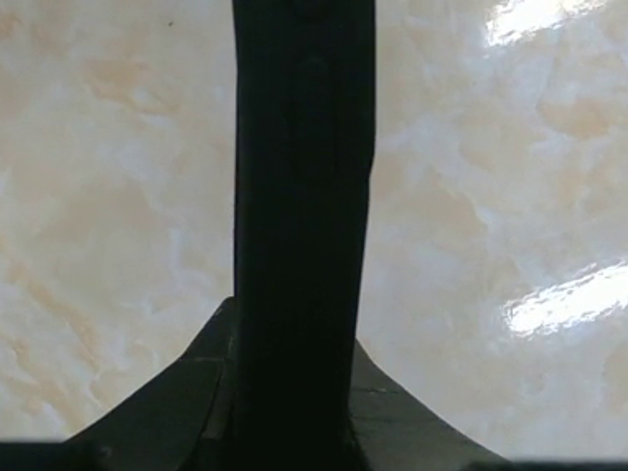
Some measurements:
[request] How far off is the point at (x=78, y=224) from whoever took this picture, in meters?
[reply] 0.286 m
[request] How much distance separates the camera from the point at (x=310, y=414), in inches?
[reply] 3.0 in
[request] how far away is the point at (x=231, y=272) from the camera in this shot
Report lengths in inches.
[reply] 11.1 in
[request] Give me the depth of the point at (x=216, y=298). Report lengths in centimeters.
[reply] 28.6 cm
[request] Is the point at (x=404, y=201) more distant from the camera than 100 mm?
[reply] yes
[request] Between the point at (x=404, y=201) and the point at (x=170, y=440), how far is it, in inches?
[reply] 7.6 in
